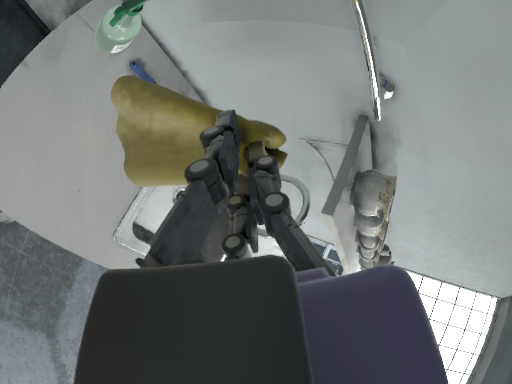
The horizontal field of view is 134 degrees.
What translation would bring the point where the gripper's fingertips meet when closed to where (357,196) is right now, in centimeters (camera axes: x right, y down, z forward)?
(19.0, 2.7, 21.4)

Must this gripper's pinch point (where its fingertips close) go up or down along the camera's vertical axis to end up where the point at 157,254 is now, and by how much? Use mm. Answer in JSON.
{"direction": "down", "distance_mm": 38}

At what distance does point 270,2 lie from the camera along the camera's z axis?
274 millimetres

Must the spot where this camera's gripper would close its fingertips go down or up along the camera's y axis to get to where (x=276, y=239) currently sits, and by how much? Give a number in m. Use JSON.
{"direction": "down", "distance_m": 0.043}

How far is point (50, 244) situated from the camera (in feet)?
3.090

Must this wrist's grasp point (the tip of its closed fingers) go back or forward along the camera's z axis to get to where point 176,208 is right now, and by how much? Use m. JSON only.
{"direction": "back", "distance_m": 0.079}

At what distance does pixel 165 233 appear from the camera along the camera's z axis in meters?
0.065

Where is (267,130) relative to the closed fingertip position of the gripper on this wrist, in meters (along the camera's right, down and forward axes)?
(0.014, -0.026, 0.001)

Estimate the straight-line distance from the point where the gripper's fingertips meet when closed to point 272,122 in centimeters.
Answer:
48.4

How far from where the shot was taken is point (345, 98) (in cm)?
39.3

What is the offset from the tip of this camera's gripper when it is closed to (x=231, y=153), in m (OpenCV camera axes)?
(-0.006, 0.000, -0.050)

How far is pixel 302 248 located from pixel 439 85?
379 mm

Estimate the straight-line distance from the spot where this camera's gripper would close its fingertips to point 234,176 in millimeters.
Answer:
53

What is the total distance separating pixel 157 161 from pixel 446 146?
1.709ft

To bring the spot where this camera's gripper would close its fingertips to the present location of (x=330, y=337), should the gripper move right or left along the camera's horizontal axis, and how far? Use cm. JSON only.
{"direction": "right", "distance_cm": 1.9}

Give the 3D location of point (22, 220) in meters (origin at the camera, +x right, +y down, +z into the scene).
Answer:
(-0.562, 0.069, 0.305)

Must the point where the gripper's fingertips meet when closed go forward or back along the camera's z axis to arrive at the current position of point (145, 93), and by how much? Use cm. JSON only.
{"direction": "forward", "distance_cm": 4.6}

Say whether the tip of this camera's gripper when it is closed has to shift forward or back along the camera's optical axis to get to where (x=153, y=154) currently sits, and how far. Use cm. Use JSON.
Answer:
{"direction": "forward", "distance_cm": 10.1}

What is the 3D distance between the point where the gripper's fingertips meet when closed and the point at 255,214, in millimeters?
48

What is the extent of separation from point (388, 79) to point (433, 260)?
37.09 inches
